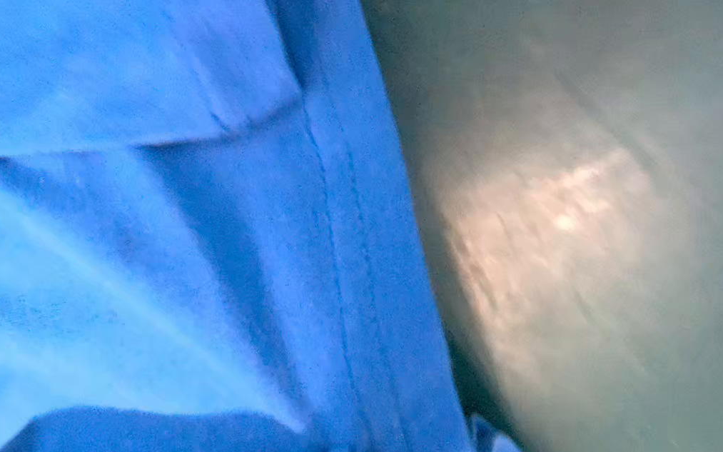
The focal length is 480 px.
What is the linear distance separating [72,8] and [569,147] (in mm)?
113

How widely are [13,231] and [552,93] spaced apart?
13.3 cm

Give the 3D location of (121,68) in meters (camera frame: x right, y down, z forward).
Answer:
(-0.051, -0.031, 0.098)

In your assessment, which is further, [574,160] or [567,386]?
[567,386]

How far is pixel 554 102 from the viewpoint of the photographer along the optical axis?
11.3cm

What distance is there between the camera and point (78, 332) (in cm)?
12.5

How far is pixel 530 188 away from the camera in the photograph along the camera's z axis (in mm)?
121

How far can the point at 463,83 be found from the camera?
11.2cm

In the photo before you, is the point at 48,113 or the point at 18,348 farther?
the point at 18,348

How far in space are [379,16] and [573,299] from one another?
0.084 meters

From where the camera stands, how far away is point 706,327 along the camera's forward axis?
0.132 metres

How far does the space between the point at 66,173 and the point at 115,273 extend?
0.025m

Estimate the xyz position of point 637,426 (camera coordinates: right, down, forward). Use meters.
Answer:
(0.079, 0.055, 0.146)

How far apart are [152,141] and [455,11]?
7.2cm

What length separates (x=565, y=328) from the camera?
0.135m

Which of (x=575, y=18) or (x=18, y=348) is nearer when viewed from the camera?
(x=575, y=18)

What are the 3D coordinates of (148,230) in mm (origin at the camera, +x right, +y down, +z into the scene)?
(-51, 1, 110)

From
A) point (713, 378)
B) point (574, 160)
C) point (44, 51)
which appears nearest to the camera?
point (44, 51)

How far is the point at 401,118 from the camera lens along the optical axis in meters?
0.116

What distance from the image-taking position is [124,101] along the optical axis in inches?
3.96

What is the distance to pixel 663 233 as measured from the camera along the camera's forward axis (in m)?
0.123

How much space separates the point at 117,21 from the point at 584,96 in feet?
0.335

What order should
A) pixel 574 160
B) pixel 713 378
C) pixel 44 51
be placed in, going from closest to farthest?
pixel 44 51
pixel 574 160
pixel 713 378
